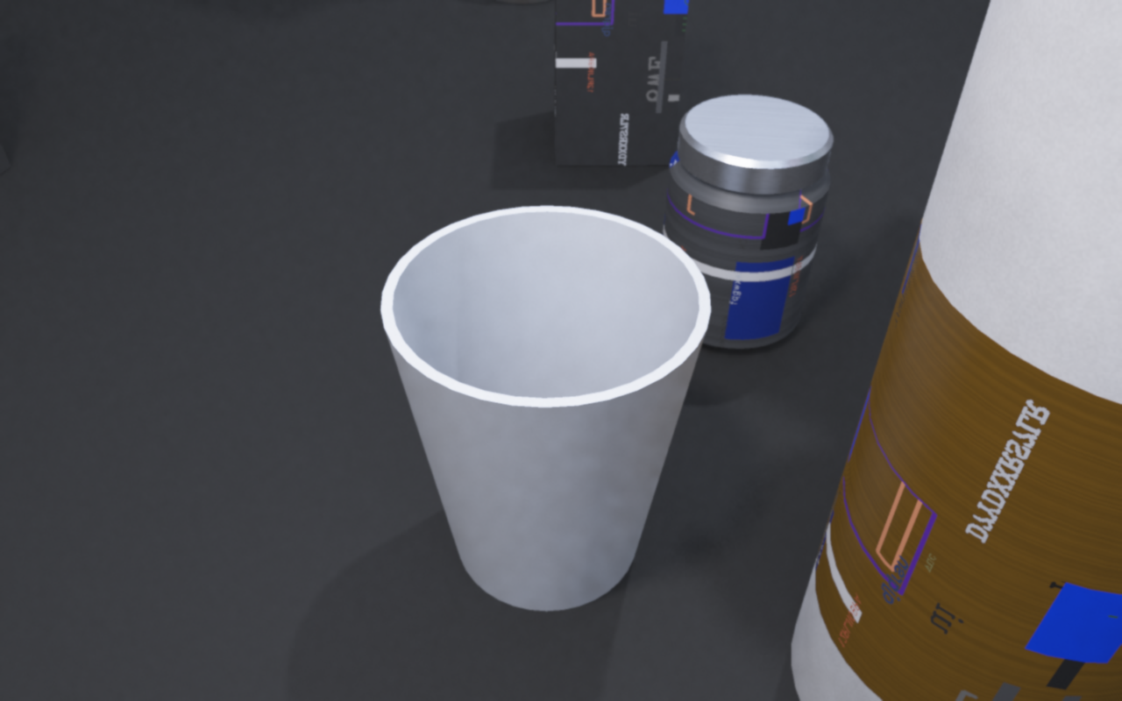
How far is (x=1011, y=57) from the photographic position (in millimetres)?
149

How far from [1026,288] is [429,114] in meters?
0.468

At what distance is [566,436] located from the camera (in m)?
0.229

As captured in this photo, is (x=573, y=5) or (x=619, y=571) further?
(x=573, y=5)

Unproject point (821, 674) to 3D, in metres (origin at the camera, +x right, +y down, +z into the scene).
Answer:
(0.074, 0.092, 0.258)

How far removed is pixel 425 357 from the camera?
28.1 centimetres

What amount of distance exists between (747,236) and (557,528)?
0.153m

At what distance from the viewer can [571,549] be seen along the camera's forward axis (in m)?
0.272

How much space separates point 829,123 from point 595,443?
403 millimetres

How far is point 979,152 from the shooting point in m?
0.160

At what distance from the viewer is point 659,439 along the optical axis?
254 millimetres

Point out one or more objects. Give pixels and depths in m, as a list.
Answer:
- cup [546, 336]: 0.312 m

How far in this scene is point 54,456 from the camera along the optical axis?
13.79 inches

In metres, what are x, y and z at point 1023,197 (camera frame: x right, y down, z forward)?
(0.077, -0.025, 0.151)

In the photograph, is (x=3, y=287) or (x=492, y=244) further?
(x=3, y=287)

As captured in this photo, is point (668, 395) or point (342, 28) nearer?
point (668, 395)

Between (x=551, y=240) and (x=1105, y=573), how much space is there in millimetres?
177

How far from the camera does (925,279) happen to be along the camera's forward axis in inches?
7.20
